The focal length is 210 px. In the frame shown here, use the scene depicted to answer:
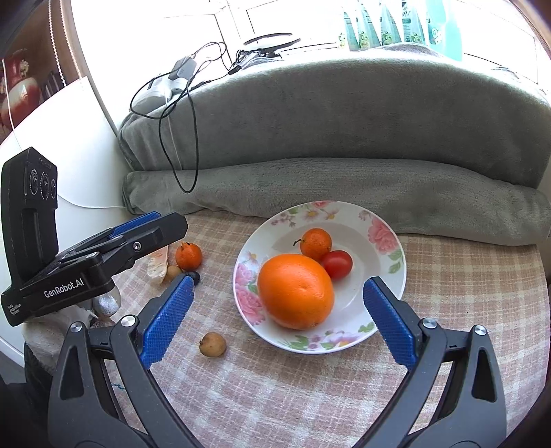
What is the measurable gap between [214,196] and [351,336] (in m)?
0.266

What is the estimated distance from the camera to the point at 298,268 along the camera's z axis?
171mm

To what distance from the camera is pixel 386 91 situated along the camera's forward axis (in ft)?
0.560

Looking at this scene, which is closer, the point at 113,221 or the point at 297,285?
the point at 297,285

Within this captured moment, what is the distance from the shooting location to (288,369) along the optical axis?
166 mm

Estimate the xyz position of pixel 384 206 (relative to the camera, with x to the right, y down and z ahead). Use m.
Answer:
(0.125, -0.012, 0.225)

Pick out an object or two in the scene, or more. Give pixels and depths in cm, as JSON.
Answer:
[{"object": "checked pink tablecloth", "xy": [448, 293], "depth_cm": 16.3}, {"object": "small mandarin", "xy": [316, 244], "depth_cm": 22.0}, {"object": "small brown fruit", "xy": [212, 344], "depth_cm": 18.0}, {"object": "flowered plate", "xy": [386, 238], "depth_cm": 20.5}, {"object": "red tomato", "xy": [338, 264], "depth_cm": 20.1}]

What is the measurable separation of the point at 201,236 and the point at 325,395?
28.6 cm

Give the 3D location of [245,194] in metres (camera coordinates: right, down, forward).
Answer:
(-0.044, -0.032, 0.293)

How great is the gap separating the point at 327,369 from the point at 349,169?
0.711ft

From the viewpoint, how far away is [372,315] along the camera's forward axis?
0.092 m

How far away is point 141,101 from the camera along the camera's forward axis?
1.070ft

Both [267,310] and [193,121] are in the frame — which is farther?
[193,121]

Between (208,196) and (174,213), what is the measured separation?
200 mm

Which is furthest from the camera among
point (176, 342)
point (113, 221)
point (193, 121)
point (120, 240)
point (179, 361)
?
point (113, 221)

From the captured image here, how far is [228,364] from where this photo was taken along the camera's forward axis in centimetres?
18.1

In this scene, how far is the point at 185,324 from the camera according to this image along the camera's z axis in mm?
226

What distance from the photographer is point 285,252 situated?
255 millimetres
